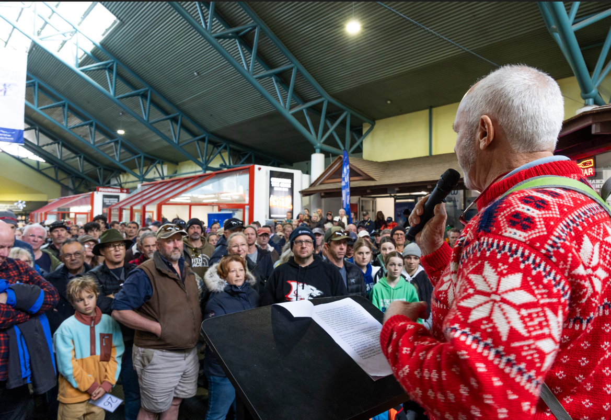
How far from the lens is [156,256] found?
2.94 metres

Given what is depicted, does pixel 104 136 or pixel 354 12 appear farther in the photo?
pixel 104 136

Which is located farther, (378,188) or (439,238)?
(378,188)

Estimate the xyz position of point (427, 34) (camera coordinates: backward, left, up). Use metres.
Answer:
(-8.64, -3.03, 4.37)

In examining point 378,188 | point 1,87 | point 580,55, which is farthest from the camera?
point 378,188

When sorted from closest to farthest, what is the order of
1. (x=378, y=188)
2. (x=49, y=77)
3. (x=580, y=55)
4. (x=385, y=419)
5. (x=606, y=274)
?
1. (x=606, y=274)
2. (x=385, y=419)
3. (x=580, y=55)
4. (x=378, y=188)
5. (x=49, y=77)

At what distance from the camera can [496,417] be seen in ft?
1.96

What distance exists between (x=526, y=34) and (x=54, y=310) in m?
10.1

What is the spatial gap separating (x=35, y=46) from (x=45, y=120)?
350 inches

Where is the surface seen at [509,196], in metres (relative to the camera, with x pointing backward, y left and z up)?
(-0.70, -0.41, 0.03)

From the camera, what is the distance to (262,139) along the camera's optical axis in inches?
678

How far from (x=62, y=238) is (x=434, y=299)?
6.32 m

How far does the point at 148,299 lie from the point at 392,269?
2276 millimetres

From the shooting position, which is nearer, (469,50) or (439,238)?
(439,238)

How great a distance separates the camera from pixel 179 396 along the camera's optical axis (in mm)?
2900

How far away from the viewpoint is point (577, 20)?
7625 millimetres

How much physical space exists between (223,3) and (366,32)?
4168 mm

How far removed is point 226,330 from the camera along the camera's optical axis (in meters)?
1.08

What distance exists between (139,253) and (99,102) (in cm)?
1740

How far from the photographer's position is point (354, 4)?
8.44 meters

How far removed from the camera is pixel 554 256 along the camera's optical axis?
0.62m

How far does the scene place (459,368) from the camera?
2.02 ft

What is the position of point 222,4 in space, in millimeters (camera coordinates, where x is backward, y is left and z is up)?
(-10094, 2414, 5952)
